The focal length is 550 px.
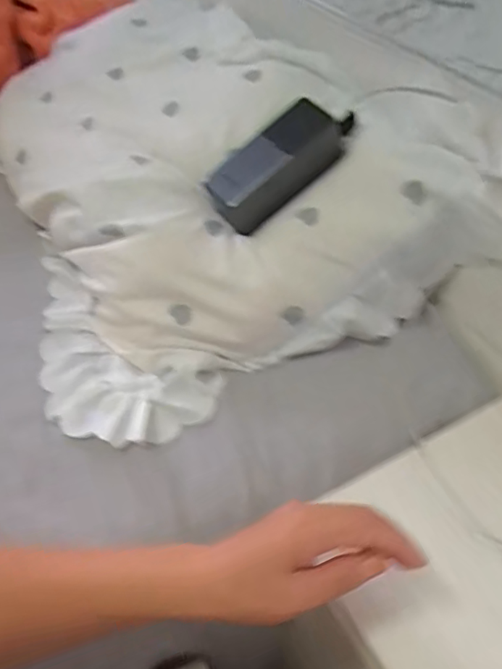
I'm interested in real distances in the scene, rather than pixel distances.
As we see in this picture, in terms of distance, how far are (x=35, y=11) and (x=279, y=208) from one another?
669 mm

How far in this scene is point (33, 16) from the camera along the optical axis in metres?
0.932

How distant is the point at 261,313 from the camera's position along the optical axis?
0.503 meters

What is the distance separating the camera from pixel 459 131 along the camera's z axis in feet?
1.598

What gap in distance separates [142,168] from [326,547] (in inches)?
16.58

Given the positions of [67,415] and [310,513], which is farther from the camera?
[67,415]

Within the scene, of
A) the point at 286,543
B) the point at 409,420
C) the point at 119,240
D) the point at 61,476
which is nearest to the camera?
the point at 286,543

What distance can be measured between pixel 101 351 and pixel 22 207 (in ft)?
0.746

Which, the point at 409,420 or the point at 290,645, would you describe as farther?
the point at 290,645

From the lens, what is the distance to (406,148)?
51.7 centimetres

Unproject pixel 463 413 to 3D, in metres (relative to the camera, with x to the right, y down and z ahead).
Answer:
(0.195, 0.073, 0.495)

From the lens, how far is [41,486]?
0.432 m

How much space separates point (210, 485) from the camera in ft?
1.399

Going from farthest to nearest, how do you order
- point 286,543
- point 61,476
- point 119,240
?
point 119,240 → point 61,476 → point 286,543

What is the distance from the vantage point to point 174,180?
0.558 m

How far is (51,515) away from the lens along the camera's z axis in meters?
0.415

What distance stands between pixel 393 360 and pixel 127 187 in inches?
12.35

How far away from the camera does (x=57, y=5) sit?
2.998 ft

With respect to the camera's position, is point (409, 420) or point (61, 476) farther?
point (409, 420)

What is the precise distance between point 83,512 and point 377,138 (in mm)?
428

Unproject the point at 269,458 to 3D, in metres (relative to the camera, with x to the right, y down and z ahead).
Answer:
(0.016, 0.103, 0.446)

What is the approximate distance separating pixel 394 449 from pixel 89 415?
0.265 metres

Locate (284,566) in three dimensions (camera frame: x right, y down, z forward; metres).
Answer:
(0.020, 0.137, 0.314)
